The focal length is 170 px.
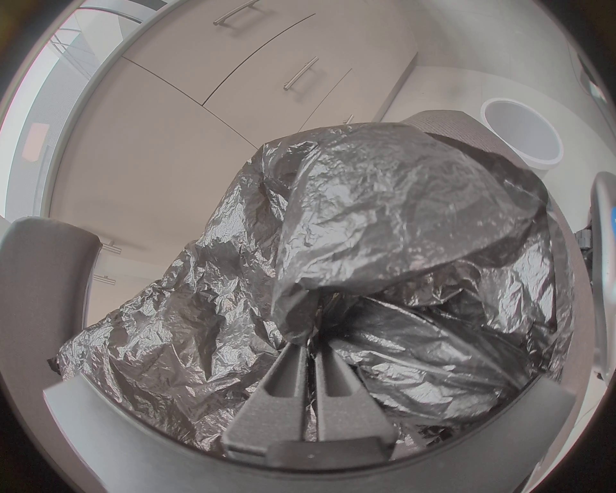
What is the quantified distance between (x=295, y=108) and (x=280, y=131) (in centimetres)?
8.3

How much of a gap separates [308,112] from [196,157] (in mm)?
324

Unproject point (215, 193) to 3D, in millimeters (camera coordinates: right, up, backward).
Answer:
(-210, 124, -335)

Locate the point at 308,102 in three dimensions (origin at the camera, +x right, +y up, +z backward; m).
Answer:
(0.003, 0.407, -0.369)

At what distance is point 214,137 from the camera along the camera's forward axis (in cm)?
27.7

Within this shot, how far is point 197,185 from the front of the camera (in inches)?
11.84

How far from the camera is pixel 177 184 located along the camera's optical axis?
0.887 ft

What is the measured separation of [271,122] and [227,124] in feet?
0.357

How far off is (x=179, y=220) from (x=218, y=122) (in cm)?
22.5

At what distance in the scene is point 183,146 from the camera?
245 mm

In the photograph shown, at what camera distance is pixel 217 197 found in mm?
344

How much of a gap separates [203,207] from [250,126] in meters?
0.213

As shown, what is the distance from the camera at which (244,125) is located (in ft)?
0.998

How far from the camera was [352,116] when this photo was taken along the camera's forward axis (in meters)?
0.491

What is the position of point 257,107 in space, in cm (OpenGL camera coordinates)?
(-11.5, 32.2, -30.0)

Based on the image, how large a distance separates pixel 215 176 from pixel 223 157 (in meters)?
0.046

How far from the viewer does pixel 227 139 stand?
0.973 ft

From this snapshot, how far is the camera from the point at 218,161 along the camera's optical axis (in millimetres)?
309
